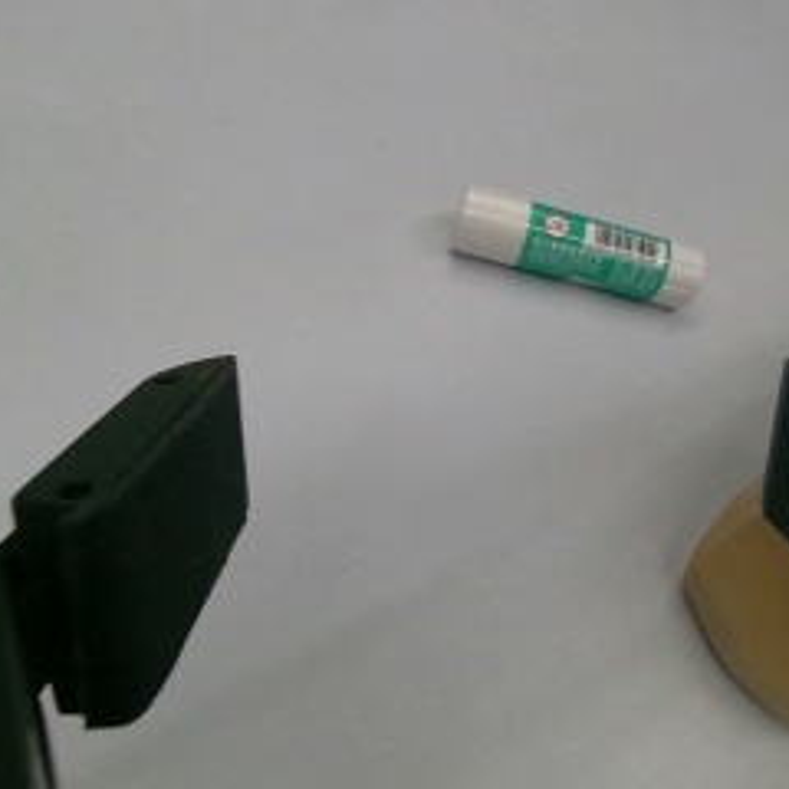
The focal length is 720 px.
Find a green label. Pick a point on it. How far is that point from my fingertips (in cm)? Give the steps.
Where the fingertips would meet: pixel (521, 442), depth ≈ 11.4 cm
Green label: pixel (583, 251), depth ≈ 26.8 cm
Forward = object depth - fingertip depth = 26.8 - 11.4 = 15.4 cm
Right of the fingertips ≈ 3.7 cm
Down from the fingertips ≈ -6.1 cm
Distance = √(forward² + right² + down²) = √(15.4² + 3.7² + (-6.1)²) = 17.0 cm
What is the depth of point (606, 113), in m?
0.365
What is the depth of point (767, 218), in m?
0.344
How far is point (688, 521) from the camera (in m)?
0.235
